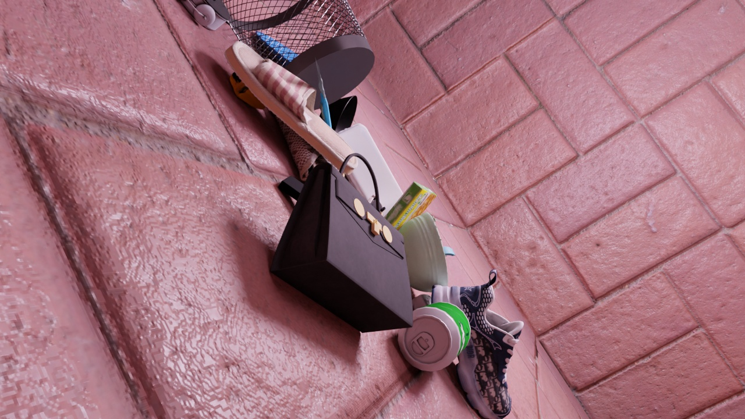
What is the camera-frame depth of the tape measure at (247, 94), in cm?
81.4
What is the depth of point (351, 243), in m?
0.599
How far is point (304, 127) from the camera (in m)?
0.786
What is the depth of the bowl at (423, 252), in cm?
98.1
